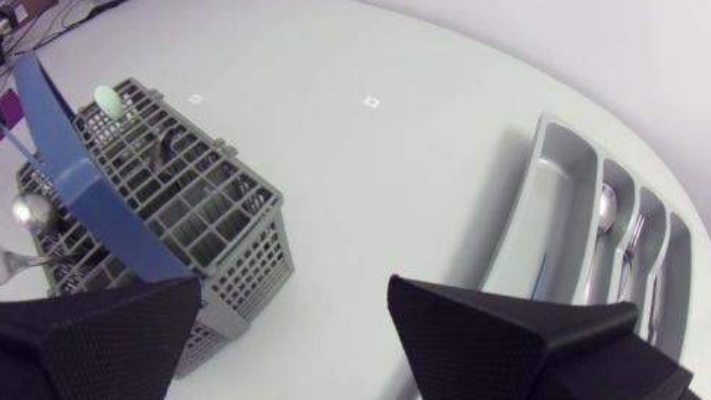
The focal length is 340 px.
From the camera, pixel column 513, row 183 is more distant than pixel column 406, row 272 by 2.4 inches.
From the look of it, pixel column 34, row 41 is 23.3 inches from the camera.
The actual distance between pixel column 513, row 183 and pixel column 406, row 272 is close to 6.7 inches.
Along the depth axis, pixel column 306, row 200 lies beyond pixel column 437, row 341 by 9.6 inches.
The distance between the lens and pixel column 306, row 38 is 19.1 inches.
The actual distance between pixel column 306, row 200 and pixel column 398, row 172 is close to 4.0 inches.
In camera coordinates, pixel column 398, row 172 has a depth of 13.7 inches.
